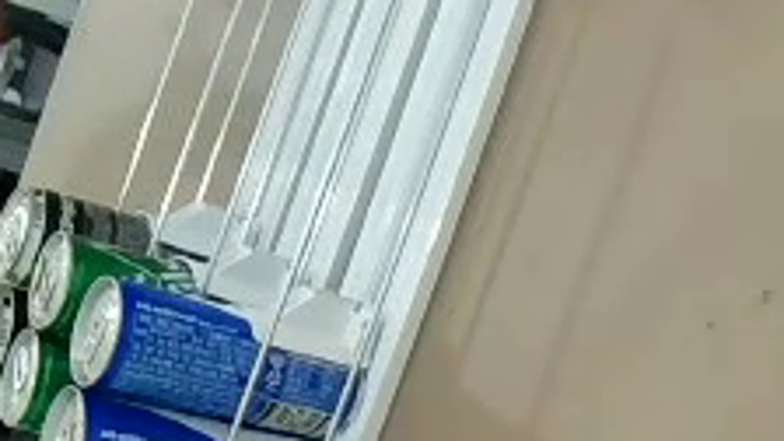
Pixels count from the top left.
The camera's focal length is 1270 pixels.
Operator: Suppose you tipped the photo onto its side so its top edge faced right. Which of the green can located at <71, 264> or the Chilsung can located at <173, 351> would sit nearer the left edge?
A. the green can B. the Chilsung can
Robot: B. the Chilsung can
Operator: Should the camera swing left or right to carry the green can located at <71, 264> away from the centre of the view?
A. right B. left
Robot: A. right
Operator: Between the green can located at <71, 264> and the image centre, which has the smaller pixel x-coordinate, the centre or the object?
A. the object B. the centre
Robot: A. the object
